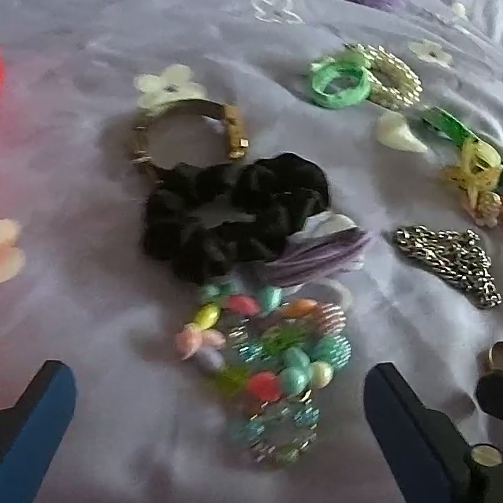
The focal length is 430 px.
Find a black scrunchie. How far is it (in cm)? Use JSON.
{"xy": [283, 189], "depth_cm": 19.0}
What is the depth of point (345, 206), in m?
0.216
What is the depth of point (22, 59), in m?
0.262
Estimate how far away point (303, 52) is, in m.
0.287
